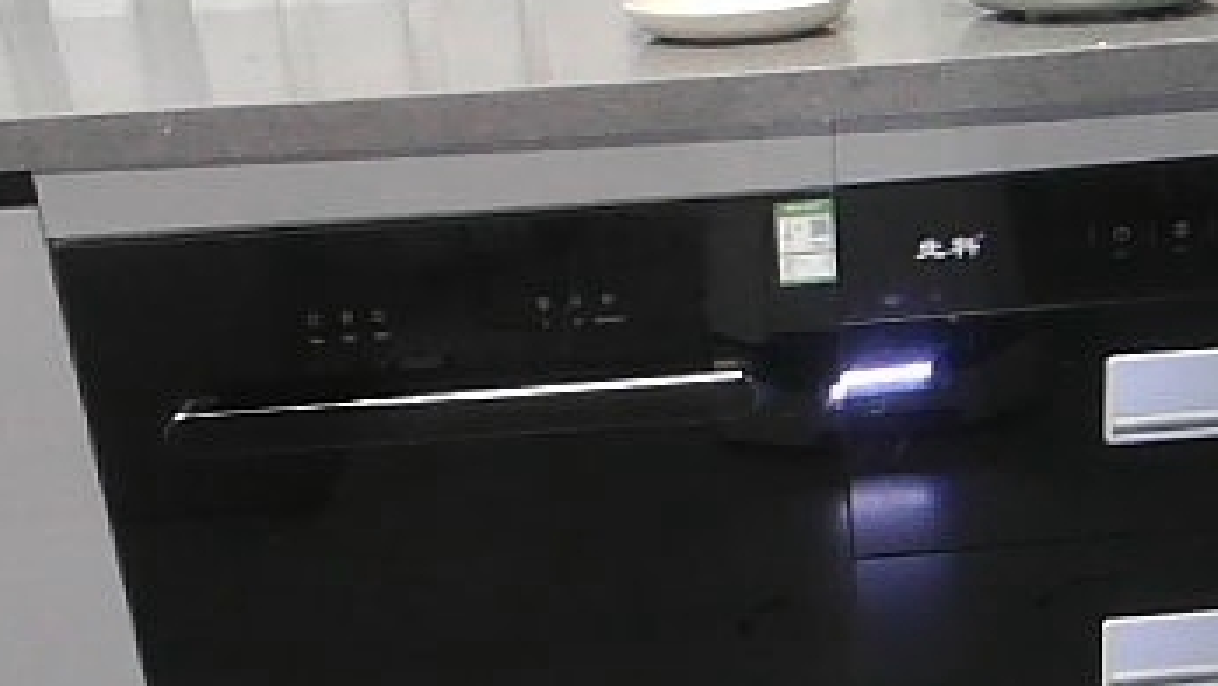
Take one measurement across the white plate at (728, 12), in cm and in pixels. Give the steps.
Actual size ≈ 17.5 cm
Opposite edges: (628, 12), (841, 12)
Apparent size = 841 − 628 = 213 px
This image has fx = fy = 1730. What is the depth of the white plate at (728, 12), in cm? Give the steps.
Distance = focal length × actual size ÷ apparent size = 1730 × 17.5 ÷ 213 = 142.1 cm
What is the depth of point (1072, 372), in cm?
138.9
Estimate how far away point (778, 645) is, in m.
1.47
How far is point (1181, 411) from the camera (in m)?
1.41
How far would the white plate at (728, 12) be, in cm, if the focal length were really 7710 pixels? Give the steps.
Distance = focal length × actual size ÷ apparent size = 7710 × 17.5 ÷ 213 = 633.5 cm
